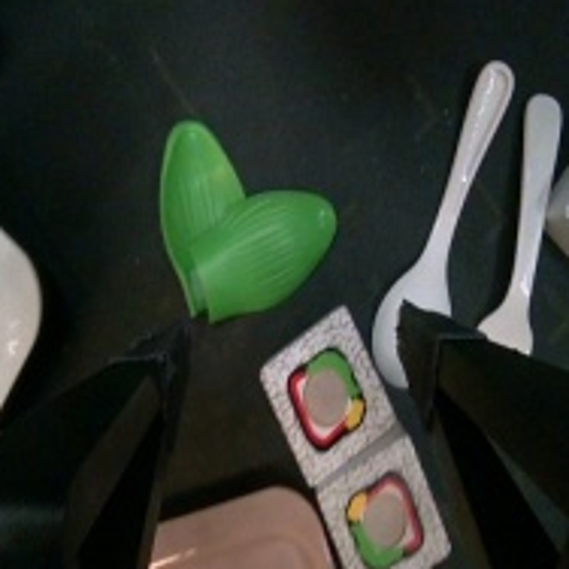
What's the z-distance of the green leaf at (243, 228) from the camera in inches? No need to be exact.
7 inches
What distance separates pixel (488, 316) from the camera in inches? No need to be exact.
8 inches
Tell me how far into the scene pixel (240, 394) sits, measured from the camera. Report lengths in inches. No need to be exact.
8 inches
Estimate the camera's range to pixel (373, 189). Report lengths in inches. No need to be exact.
8 inches
